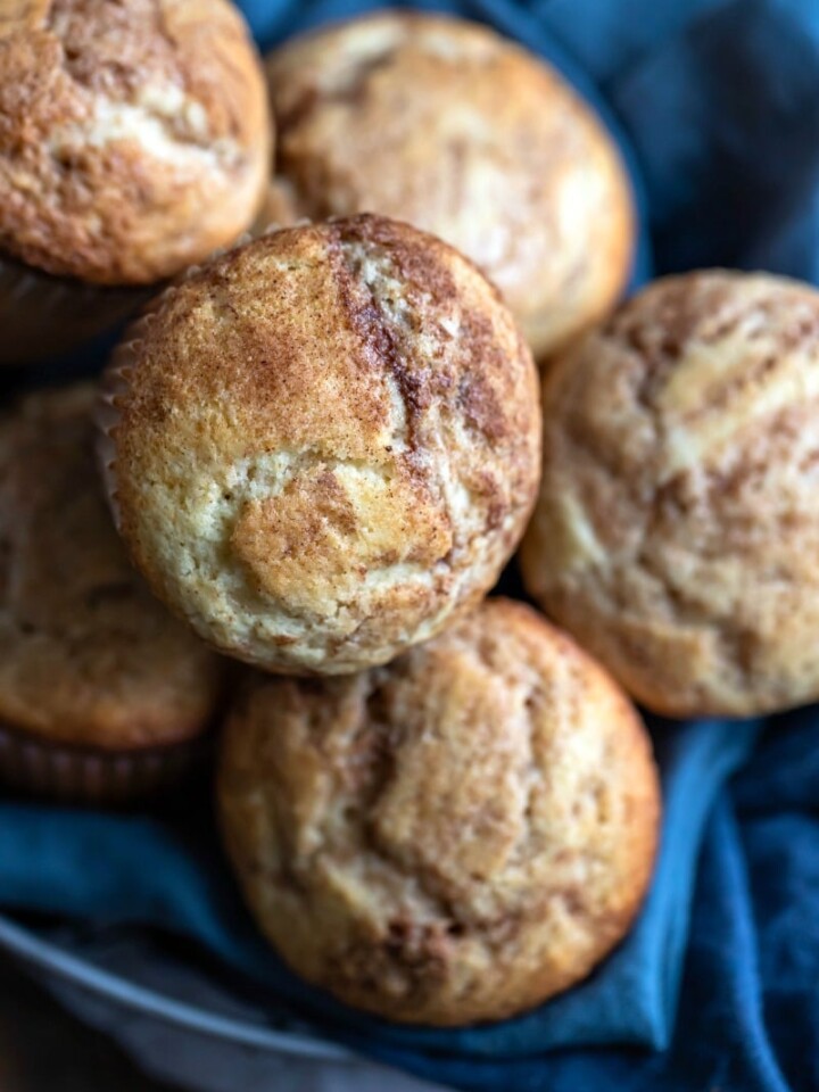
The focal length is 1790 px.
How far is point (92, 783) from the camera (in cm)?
35.6
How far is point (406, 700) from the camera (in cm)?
32.1
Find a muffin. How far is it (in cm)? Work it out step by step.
Location: (322, 445)
Edges: (213, 643), (438, 240)
Apparent span = sqrt((438 - 213)**2 + (643 - 240)**2) = 462 px
Physical span ~ 7.0 cm
Distance from the camera = focal length * physical span / apparent span = 1790 * 7.0 / 462 = 27.1 cm
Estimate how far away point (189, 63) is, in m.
0.314
